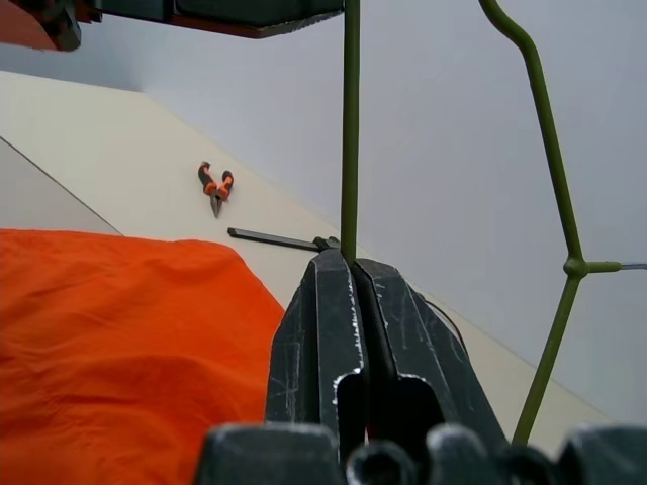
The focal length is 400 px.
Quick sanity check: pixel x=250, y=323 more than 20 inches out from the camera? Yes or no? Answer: no
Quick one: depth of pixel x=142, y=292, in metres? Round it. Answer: approximately 0.33 metres
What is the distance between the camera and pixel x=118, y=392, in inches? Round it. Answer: approximately 10 inches
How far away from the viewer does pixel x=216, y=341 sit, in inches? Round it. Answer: approximately 13 inches
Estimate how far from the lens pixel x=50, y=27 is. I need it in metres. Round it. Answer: approximately 0.14 metres
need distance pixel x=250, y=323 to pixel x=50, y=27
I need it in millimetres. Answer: approximately 281 millimetres
